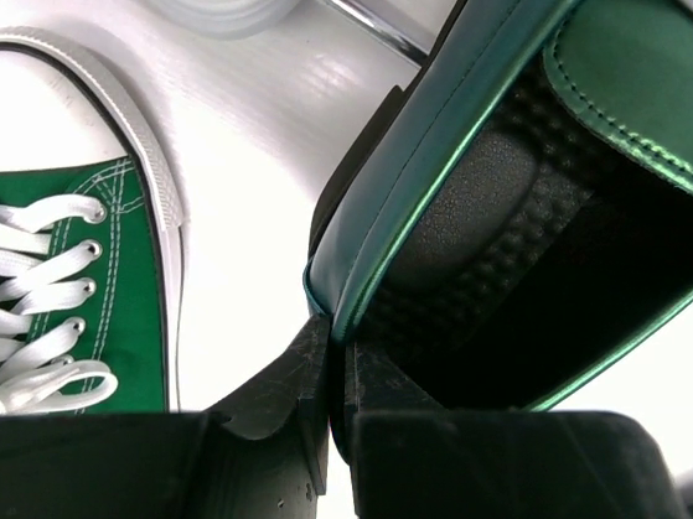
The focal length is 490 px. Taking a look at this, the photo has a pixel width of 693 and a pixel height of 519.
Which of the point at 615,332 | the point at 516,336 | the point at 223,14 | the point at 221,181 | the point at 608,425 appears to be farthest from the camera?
the point at 221,181

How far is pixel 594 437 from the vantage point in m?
0.03

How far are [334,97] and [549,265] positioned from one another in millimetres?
137

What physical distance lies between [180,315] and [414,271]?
14.8 centimetres

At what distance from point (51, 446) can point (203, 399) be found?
10.66 inches

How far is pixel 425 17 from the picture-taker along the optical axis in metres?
0.23

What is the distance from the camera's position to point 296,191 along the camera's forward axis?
0.25m

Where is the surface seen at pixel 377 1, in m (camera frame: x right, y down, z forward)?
(0.015, -0.121, 0.228)

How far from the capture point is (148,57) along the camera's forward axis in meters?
0.23

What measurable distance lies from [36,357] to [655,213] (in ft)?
0.78

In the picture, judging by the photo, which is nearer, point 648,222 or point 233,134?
point 648,222

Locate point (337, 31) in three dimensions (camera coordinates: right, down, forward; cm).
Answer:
(-0.4, -10.8, 23.2)

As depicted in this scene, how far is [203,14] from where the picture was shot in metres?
0.18

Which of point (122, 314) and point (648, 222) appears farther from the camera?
point (122, 314)

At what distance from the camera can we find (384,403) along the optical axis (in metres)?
0.08

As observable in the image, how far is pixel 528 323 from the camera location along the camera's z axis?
0.15 metres

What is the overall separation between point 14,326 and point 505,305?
195 mm

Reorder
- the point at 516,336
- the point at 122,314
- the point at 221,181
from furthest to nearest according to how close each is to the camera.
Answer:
the point at 221,181 → the point at 122,314 → the point at 516,336

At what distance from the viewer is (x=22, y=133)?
0.664ft

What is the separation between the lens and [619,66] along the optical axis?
0.299 ft

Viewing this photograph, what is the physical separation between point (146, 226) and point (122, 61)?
0.261ft

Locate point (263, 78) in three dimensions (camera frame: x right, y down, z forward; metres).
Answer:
(-0.040, -0.087, 0.237)

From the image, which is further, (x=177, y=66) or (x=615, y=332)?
(x=177, y=66)
